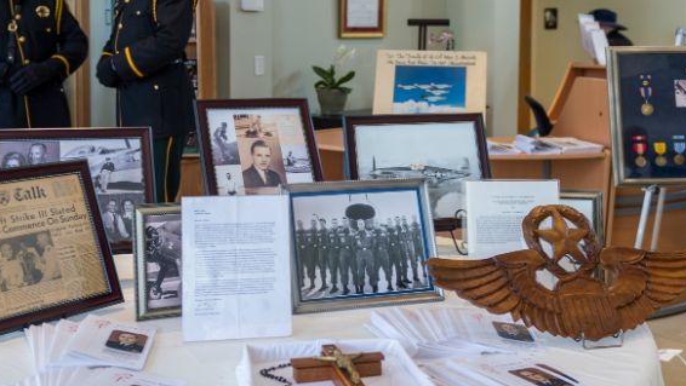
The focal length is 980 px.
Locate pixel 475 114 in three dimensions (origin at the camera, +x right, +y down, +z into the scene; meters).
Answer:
(0.33, -0.20, 2.49)

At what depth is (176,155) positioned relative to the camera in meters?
4.23

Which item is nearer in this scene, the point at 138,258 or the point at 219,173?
the point at 138,258

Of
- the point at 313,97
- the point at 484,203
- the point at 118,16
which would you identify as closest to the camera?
the point at 484,203

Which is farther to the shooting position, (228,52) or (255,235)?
(228,52)

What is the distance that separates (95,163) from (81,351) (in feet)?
2.26

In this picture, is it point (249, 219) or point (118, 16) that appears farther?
point (118, 16)

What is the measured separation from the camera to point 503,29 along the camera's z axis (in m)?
7.66

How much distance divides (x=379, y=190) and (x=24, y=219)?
2.20ft

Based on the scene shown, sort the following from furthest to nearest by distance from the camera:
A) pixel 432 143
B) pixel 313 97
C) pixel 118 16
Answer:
1. pixel 313 97
2. pixel 118 16
3. pixel 432 143

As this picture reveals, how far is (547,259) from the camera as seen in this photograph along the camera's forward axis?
1.70 m

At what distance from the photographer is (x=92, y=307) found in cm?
181

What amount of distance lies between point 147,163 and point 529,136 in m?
2.94

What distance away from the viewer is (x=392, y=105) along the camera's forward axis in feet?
13.7

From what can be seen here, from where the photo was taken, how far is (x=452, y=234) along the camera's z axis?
2443 millimetres

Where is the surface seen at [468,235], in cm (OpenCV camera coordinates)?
(25, 9, 200)

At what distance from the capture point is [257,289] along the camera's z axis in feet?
5.52

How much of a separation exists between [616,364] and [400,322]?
364 mm

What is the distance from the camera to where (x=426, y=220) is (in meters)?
1.94

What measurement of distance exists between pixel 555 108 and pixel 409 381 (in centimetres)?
381

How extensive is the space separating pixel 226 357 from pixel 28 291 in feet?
1.31

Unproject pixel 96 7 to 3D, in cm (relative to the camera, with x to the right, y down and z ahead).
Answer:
(-160, -120, 632)

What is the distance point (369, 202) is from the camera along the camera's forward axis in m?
1.91
